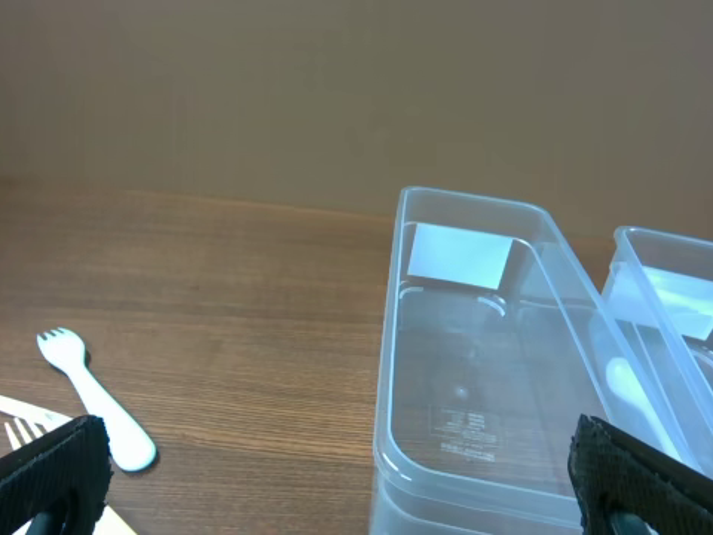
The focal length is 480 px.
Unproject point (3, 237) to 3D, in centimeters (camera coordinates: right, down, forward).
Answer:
(-35.5, -3.1, 47.1)

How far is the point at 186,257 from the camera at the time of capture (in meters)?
0.478

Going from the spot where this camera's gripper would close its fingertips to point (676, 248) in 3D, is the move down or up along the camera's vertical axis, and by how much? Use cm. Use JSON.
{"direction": "up", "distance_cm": 5.0}

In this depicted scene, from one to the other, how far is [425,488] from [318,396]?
0.162 m

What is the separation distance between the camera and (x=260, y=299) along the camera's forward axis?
432 mm

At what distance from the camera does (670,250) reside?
417mm

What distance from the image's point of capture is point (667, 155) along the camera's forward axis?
59.1cm

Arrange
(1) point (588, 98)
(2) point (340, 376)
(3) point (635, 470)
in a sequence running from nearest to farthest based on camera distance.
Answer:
(3) point (635, 470) → (2) point (340, 376) → (1) point (588, 98)

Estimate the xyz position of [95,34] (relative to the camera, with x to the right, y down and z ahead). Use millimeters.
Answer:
(-289, -257, 522)

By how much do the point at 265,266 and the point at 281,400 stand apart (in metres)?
0.183

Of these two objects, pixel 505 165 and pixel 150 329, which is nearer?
pixel 150 329

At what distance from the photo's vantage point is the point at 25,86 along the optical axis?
55.0 centimetres

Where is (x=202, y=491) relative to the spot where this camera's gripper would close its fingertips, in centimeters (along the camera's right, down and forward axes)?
(-8.2, 9.0, 16.9)

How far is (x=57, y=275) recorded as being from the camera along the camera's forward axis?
426mm

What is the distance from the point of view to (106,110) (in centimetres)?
56.3

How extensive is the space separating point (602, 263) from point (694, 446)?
37.4cm

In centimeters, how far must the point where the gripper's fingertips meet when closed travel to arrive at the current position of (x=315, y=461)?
21.3

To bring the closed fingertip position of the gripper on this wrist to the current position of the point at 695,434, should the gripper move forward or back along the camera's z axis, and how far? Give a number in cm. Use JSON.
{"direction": "forward", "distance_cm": 15.1}

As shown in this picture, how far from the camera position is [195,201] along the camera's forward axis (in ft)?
1.966

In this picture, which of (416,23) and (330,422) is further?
(416,23)

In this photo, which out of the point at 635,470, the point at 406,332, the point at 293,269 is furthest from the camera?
the point at 293,269

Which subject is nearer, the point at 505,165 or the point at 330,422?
the point at 330,422

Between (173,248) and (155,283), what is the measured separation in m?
0.066

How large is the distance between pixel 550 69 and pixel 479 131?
0.325ft

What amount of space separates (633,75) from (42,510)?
64.4 centimetres

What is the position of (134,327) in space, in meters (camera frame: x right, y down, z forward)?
(-0.176, 0.048, 0.376)

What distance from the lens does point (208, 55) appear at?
53.4 cm
